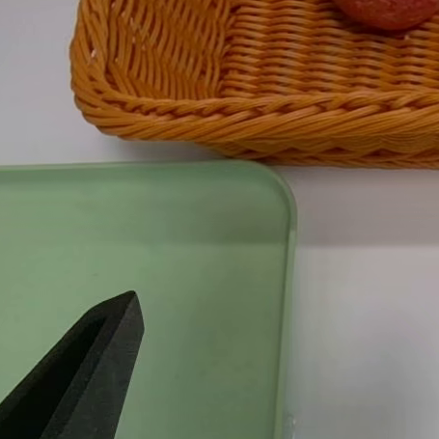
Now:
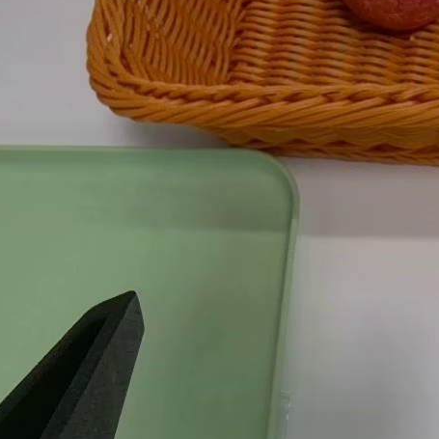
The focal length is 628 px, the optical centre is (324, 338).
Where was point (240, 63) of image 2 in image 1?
[231, 70]
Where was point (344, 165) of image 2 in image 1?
[342, 172]
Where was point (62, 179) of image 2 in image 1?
[54, 198]
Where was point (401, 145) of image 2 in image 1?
[400, 150]
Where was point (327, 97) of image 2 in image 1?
[320, 107]
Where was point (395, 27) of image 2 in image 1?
[388, 27]
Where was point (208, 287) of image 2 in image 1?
[207, 303]
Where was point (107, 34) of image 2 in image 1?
[91, 50]
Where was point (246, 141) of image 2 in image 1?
[239, 152]
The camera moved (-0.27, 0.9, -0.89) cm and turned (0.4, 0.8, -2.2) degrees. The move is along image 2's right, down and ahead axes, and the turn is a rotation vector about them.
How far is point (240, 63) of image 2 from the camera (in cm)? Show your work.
Same point in image 1: (231, 70)
Lens distortion: small
Corrected for the turn = (231, 70) rotated by (-0.4, -0.8, 2.2) degrees = (233, 71)
Disparity in y = 71 - 63 = 8 px, too small to triangulate
Depth ≈ 34.8 cm
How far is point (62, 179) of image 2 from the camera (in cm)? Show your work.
Same point in image 1: (54, 198)
Lens distortion: small
Corrected for the turn = (54, 198) rotated by (-0.4, -0.8, 2.2) degrees = (50, 191)
Disparity in x = 50 - 62 = -12 px
Pixels from centre = 50 - 324 = -274 px
Depth = (focal length · move right - pixels from centre · move ahead) / disparity = (628 · (-0.27) - (-274) · (-0.89)) / (-12) = (-169.56 - 243.86) / (-12) = -413.42 / (-12) = 34.5 cm
